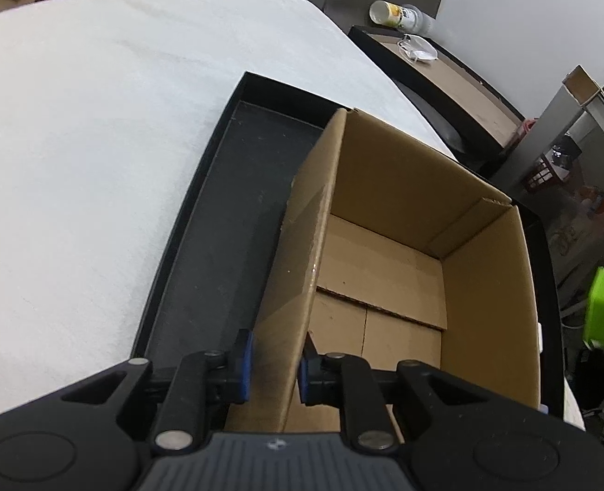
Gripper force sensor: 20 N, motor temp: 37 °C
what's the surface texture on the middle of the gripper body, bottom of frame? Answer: It has a row of parallel ridges.
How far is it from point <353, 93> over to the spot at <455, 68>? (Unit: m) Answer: 0.566 m or so.
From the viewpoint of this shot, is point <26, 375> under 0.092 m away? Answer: nope
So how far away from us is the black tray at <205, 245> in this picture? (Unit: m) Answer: About 0.221 m.
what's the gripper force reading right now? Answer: The gripper force reading is 20 N.
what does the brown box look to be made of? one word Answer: Cardboard
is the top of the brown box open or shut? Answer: Open
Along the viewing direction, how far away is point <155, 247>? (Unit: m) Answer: 0.209 m.
